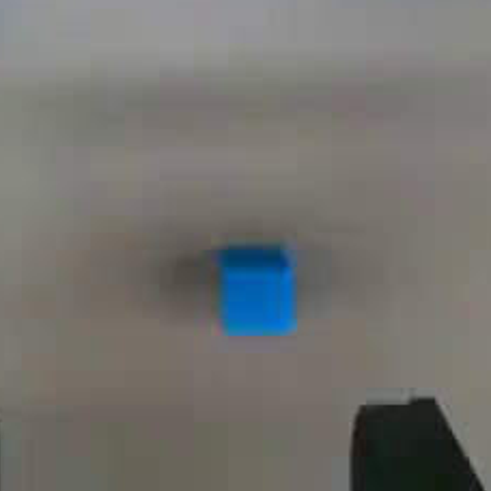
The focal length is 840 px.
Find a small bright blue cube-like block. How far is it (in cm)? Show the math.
Position in the image: (255, 276)
Opposite edges: (256, 246), (256, 334)
Apparent size = 334 − 246 = 88 px
Real size ≈ 4.8 cm
Depth = focal length × real size / apparent size = 840 × 4.8 / 88 = 45.8 cm
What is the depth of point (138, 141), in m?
0.436
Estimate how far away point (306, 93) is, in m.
0.437
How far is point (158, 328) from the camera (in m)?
0.459
